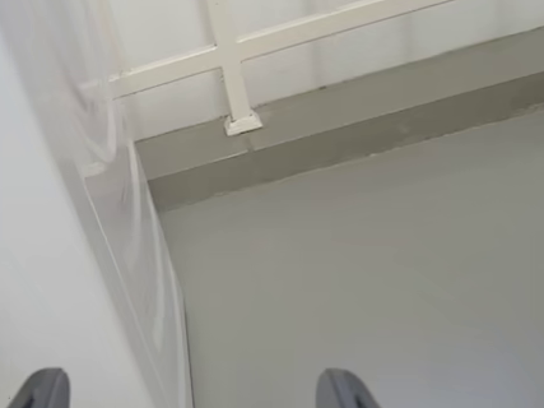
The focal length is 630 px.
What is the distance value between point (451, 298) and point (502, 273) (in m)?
0.071

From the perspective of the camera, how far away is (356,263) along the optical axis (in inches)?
32.73

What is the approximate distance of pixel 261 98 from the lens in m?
1.162

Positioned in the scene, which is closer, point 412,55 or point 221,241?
point 221,241

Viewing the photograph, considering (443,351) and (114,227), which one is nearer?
(114,227)

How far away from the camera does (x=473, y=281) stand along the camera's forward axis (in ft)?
2.476

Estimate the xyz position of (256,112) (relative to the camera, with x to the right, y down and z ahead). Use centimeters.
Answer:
(-3.0, -15.9, 114.5)

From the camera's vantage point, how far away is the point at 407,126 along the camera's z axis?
1073 mm

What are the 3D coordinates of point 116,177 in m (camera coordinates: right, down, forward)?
(-0.137, -0.023, 0.542)

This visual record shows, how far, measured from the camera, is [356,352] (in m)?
0.683

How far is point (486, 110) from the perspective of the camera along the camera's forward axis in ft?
3.564

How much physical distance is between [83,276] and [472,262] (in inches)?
21.02

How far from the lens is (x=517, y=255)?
782mm

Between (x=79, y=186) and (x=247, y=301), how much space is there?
1.405 ft

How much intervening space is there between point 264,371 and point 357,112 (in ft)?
1.748

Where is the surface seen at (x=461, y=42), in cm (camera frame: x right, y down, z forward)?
(32.8, -27.9, 120.6)

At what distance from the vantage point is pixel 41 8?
436 mm

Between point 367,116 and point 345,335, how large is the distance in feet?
1.485

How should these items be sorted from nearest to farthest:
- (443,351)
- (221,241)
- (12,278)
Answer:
(12,278) < (443,351) < (221,241)

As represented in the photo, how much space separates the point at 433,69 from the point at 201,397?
0.746 m

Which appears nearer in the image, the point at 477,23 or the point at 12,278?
the point at 12,278

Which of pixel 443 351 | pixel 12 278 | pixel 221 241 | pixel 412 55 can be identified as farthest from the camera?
pixel 412 55

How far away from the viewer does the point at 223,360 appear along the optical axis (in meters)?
0.709
